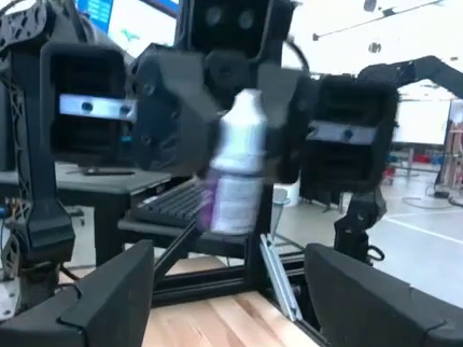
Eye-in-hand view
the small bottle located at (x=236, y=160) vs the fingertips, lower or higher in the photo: higher
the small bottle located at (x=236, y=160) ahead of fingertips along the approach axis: 0.011 m
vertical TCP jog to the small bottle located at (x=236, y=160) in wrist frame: 0.028 m up
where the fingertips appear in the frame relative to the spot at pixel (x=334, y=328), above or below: above
